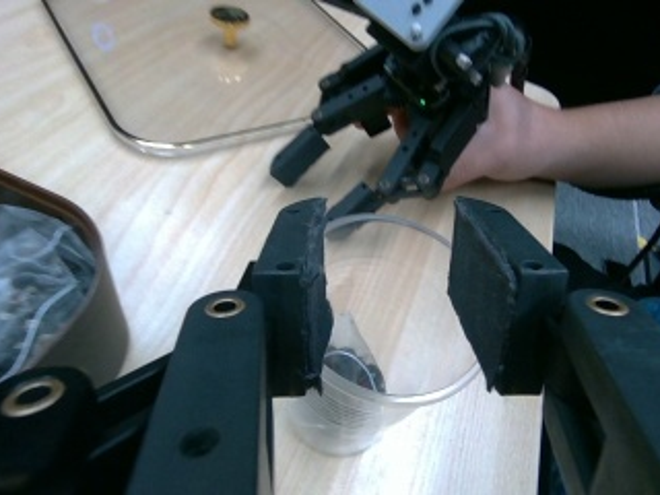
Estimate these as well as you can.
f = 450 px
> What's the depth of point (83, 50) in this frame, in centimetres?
35.4 cm
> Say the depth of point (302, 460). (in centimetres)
19.4 cm
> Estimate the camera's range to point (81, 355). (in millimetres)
164 mm
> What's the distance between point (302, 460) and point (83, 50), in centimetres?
34.1 cm
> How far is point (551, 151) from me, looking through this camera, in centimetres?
29.4 cm
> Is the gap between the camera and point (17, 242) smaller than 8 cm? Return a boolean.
false
